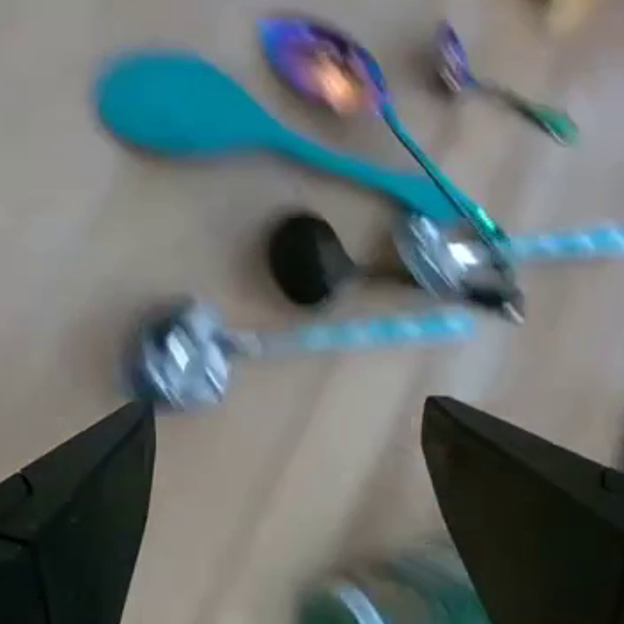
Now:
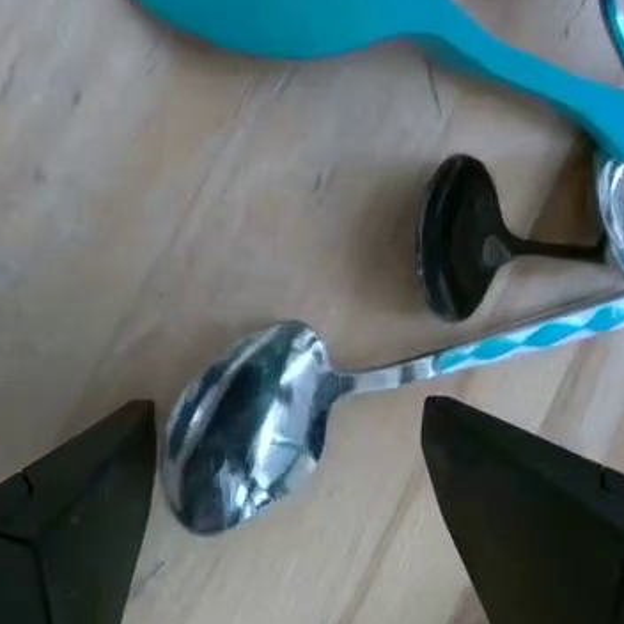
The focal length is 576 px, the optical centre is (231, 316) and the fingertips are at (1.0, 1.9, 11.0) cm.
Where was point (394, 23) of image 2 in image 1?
[251, 139]
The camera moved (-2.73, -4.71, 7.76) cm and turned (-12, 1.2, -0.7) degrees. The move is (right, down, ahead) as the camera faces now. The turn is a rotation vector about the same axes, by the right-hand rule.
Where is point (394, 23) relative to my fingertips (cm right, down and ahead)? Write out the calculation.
In image 1: (251, 139)
Lens distortion: small
Corrected for the turn = (251, 139) rotated by (12, -1.2, 0.7) degrees = (243, -4)
Disparity in x = 243 - 394 = -151 px
Pixels from centre = 243 - 231 = 12 px
Depth = (focal length * move right - pixels from centre * move ahead) / disparity = (576 * (-2.73) - 12 * 7.76) / (-151) = (-1572.48 - 93.12) / (-151) = -1665.6 / (-151) = 11.0 cm
Right of the camera = (x - centre x) * depth / focal length = (394 - 231) * 11.0 / 576 = 3.1 cm
Down from the camera = (y - centre y) * depth / focal length = (23 - 316) * 11.0 / 576 = -5.6 cm
Offset = (right, down, depth) - fingertips = (3.1, -5.6, 11.0) - (1.0, 1.9, 11.0) = (2.1, -7.5, 0.0) cm
Between the fingers? no
